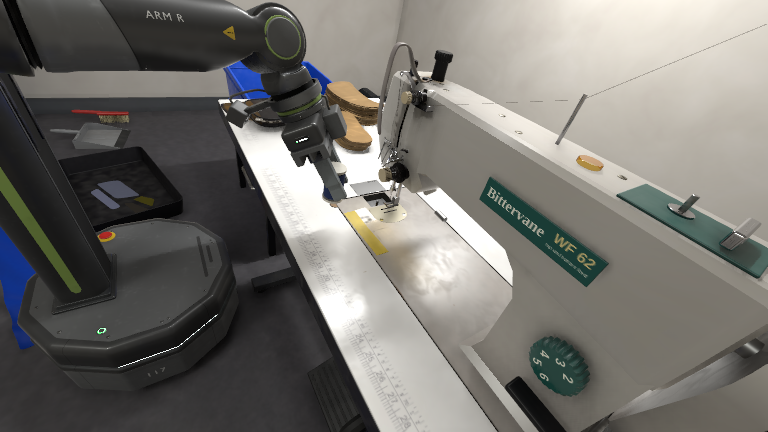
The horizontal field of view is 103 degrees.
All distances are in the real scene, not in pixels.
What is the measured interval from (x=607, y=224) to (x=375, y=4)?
2.991m

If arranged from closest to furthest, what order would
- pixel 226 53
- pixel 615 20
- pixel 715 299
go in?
1. pixel 715 299
2. pixel 226 53
3. pixel 615 20

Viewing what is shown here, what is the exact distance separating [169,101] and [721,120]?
3.178 metres

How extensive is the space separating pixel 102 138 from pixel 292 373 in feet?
6.286

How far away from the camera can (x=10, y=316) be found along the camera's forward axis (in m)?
1.023

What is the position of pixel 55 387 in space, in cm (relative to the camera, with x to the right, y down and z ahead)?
(-95.8, 50.0, 89.9)

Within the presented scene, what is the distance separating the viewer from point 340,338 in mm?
374

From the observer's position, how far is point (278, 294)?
1.276 meters

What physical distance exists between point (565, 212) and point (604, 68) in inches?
71.21

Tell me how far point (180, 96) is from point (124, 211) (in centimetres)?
124.1

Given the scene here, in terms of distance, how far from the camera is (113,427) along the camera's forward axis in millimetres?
855

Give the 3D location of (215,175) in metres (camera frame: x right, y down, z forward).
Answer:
(-0.990, -0.238, 1.812)

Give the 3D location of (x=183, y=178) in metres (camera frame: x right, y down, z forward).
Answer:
(-1.129, -0.211, 1.736)

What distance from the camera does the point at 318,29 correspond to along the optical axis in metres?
2.507

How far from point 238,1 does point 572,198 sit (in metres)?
2.653

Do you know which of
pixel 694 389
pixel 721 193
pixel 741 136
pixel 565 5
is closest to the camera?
pixel 694 389

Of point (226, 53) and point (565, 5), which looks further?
point (565, 5)

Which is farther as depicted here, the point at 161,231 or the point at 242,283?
the point at 242,283

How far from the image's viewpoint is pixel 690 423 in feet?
0.795

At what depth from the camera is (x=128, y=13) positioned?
0.248 meters

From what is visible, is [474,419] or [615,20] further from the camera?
[615,20]

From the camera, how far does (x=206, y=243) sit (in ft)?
3.547

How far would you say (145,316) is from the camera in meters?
0.847
